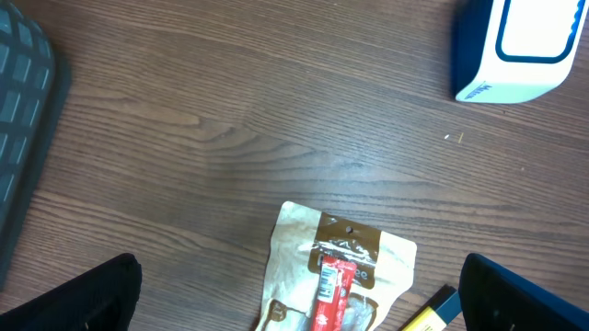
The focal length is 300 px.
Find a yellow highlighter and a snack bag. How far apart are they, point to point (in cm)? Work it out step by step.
Yellow highlighter: pixel (443, 309), depth ≈ 31.6 cm
Snack bag: pixel (314, 234), depth ≈ 31.8 cm
Offset in the image plane ≈ 15.9 cm
Depth offset = 31.8 - 31.6 = 0.2 cm
Total distance = √(offset in the image plane² + depth offset²) = √(15.9² + 0.2²) = 15.9 cm
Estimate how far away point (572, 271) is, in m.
0.335
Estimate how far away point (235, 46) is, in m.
0.336
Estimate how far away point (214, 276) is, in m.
0.326
